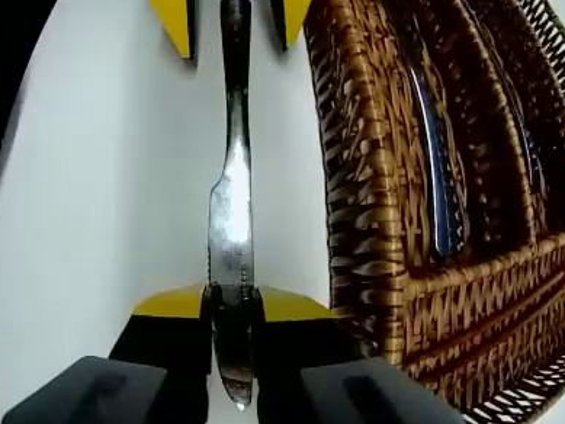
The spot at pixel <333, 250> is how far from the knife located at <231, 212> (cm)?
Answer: 4.8
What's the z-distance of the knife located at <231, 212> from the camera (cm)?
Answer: 12.6
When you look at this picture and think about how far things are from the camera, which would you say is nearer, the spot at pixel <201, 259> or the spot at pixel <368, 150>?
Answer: spot at pixel <368, 150>
